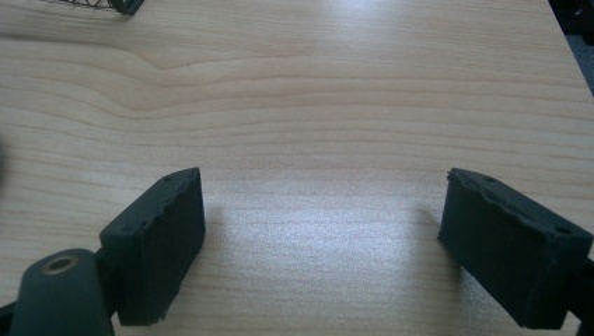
From the viewpoint of this photo, pixel 292,212 is 0.11 metres away.
Between pixel 166,185 and pixel 261,199, the one closer to the camera is pixel 166,185.
The difference in camera distance, pixel 527,59 minus pixel 441,200, is 0.03 metres.
Relative to the camera, pixel 582,170 sits at a depth of 0.12 metres.
In this image, the depth of pixel 198,269 is roughly 0.10 metres.
